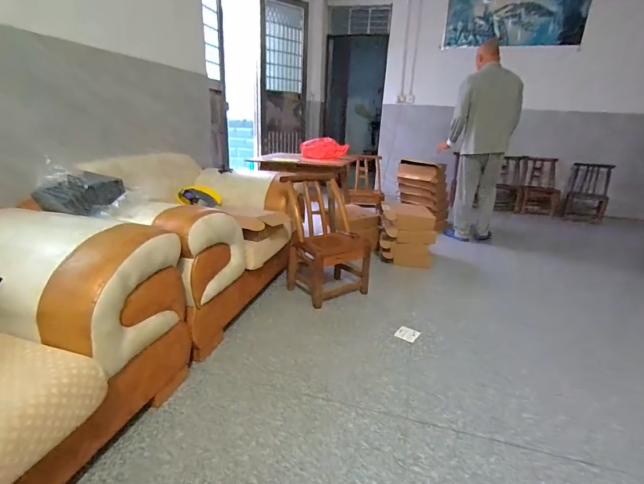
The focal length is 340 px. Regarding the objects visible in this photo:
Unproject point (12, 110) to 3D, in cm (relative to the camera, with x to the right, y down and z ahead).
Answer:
(-129.1, -54.8, 143.6)

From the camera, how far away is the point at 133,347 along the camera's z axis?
96.7 centimetres

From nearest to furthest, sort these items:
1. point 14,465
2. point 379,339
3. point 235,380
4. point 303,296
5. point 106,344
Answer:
point 14,465
point 106,344
point 235,380
point 379,339
point 303,296

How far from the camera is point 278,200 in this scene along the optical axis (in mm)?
2040

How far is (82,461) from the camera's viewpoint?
0.857 metres

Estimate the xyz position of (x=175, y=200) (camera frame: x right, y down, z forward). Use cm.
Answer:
(-78.5, -22.2, 183.9)

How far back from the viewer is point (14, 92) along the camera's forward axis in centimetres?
141.6

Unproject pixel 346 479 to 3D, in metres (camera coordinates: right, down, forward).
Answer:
(0.068, 0.644, 0.934)

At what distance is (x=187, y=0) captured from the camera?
214.7 centimetres

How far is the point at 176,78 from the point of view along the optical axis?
2.269m

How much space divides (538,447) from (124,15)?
8.612 ft

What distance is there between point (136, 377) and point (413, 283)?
1617 mm

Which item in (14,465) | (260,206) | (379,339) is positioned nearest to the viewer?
(14,465)

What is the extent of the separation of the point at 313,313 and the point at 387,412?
25.76 inches

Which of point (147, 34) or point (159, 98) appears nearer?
point (147, 34)

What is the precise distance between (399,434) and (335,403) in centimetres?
22.5

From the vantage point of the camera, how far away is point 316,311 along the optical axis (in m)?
1.743

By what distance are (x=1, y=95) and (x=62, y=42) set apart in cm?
40.8

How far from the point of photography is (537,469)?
3.183 feet

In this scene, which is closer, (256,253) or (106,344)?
(106,344)

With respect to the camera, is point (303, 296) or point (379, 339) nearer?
point (379, 339)

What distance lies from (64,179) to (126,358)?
0.693 meters

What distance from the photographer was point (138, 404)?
39.96 inches
